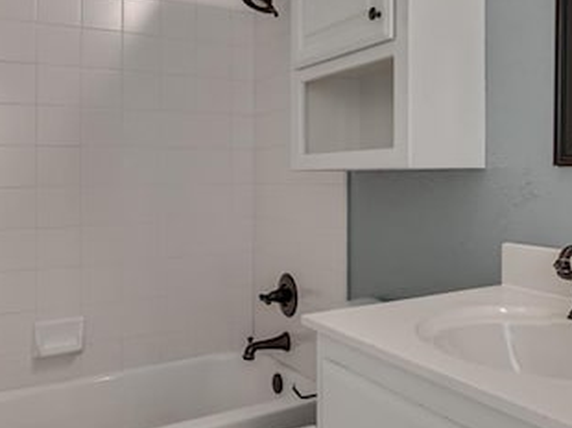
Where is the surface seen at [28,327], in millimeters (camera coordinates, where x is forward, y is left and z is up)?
(2224, 951, -413)

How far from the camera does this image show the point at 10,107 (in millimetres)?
2125

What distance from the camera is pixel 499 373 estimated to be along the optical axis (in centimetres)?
76

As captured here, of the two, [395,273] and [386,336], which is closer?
[386,336]

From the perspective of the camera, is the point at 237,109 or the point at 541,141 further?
the point at 237,109

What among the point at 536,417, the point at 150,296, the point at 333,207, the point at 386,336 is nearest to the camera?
the point at 536,417

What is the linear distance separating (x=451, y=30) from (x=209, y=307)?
5.42 ft

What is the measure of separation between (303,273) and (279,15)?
1.06 metres

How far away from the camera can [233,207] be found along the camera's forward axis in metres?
2.57

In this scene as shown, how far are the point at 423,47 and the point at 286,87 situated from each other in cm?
108

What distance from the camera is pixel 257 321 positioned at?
8.50 feet

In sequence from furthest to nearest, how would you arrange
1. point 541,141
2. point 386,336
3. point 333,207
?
1. point 333,207
2. point 541,141
3. point 386,336

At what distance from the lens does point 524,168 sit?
130 centimetres

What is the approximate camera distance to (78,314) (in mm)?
2298

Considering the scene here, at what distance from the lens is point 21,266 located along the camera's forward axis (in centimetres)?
219

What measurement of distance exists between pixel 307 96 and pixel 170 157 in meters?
0.93

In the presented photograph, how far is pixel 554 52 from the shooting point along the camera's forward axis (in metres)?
1.21

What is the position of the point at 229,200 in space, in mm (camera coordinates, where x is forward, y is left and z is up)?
(2555, 245, 68)

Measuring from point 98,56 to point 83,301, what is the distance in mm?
961

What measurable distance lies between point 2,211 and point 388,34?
5.19ft

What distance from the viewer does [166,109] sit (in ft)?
7.89

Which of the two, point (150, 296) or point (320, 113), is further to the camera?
point (150, 296)

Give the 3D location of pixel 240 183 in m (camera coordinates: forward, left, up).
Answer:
(2.58, 0.20, 0.14)
